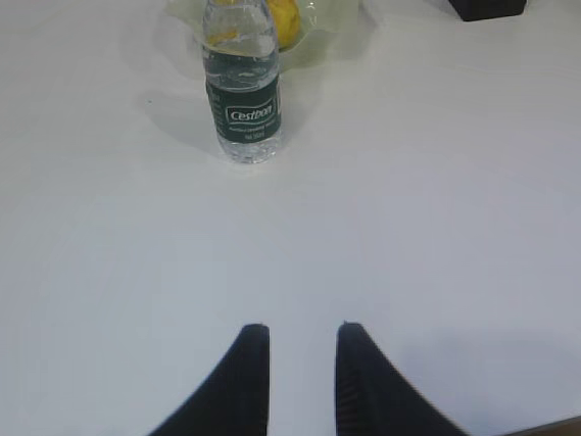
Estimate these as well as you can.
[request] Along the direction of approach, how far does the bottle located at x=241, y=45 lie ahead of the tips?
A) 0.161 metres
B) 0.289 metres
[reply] B) 0.289 metres
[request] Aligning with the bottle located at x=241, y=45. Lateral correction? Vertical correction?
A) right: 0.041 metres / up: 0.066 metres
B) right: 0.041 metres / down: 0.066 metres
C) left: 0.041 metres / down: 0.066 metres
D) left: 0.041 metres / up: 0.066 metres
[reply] D) left: 0.041 metres / up: 0.066 metres
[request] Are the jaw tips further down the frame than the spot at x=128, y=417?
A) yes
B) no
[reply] B) no
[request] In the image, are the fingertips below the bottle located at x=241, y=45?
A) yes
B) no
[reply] A) yes
